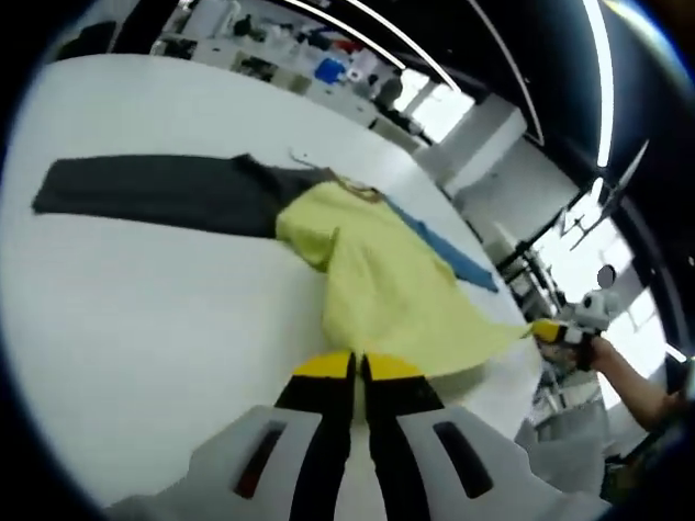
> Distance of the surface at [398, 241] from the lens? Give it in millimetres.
372 mm.
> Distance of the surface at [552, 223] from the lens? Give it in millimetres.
676 mm.
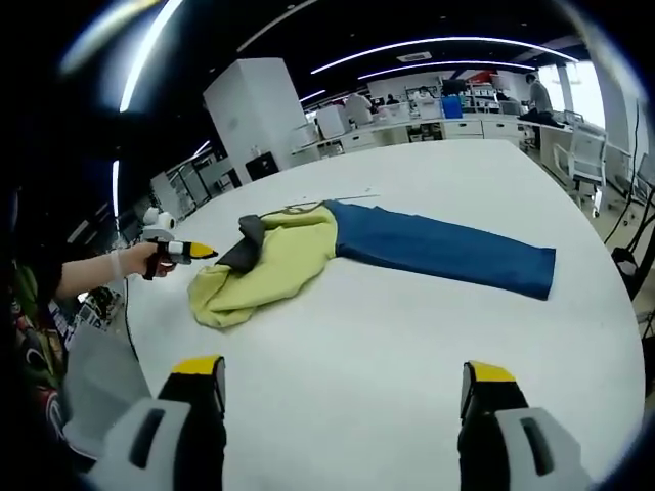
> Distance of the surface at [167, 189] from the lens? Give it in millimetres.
4176 mm.
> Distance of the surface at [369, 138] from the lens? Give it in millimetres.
2087 mm.
